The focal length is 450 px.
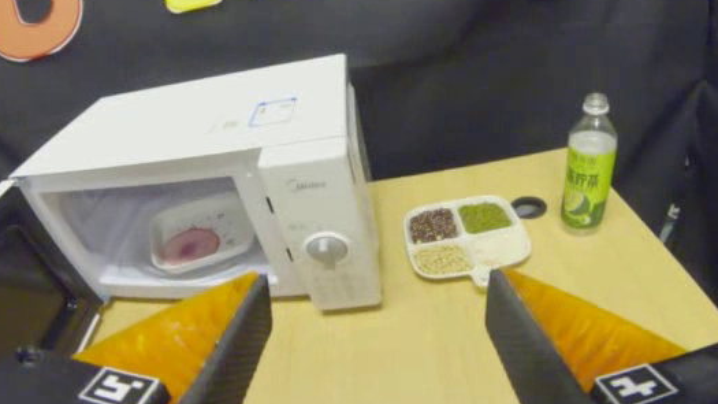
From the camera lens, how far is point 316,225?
16.40 inches

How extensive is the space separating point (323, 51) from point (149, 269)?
50.6 centimetres

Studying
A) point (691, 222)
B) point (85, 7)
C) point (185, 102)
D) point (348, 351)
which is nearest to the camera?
point (348, 351)

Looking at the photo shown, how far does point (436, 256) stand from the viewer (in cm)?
55.9

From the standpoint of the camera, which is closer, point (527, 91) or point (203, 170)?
point (203, 170)

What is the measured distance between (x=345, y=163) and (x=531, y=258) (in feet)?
1.006

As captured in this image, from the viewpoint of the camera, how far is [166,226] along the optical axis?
60.8 centimetres

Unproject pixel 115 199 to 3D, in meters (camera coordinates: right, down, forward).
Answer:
(-0.369, 0.013, 0.592)

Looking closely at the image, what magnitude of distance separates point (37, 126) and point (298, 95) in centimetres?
68.2

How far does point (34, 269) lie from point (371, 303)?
0.413 m

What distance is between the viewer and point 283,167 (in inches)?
14.69

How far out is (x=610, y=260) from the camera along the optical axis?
0.485 meters

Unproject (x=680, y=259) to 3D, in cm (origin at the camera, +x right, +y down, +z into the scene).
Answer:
(95.0, 26.0, 104.6)

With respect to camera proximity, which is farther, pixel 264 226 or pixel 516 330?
pixel 264 226

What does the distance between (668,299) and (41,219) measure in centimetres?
74.7

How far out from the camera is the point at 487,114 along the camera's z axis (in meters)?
0.791

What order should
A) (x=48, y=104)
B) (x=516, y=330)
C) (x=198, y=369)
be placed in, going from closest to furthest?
(x=198, y=369), (x=516, y=330), (x=48, y=104)

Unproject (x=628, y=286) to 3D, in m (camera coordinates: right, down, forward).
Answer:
(0.314, 0.133, 0.441)

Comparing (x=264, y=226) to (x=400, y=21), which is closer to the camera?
(x=264, y=226)

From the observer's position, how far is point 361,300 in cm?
49.8

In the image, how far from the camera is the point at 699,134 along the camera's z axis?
2.645 ft

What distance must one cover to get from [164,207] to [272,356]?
32.0cm

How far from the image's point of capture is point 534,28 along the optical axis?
0.684 meters
